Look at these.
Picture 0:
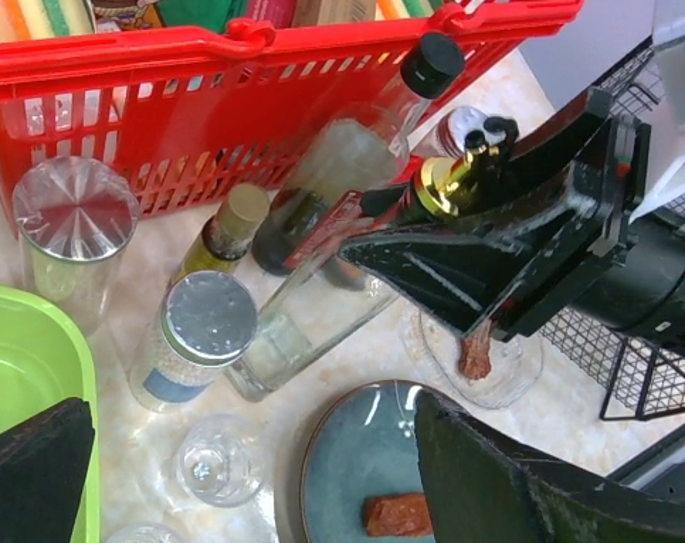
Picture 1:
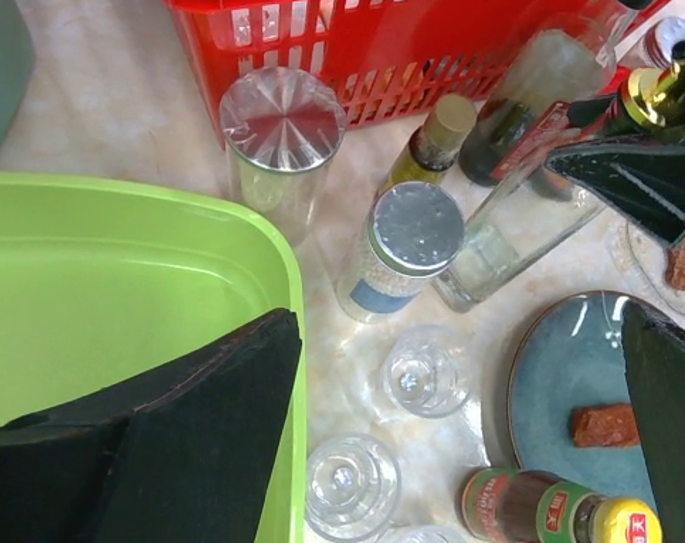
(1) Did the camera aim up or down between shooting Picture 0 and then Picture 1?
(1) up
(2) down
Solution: 2
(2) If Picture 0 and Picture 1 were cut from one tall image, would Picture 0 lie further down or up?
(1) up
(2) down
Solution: 1
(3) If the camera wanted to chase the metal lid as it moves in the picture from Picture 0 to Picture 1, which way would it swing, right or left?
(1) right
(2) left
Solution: 1
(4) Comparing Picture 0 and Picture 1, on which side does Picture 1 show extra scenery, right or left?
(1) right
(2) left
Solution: 2
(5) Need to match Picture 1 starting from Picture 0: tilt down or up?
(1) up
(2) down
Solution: 2
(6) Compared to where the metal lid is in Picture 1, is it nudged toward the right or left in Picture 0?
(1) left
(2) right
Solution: 1
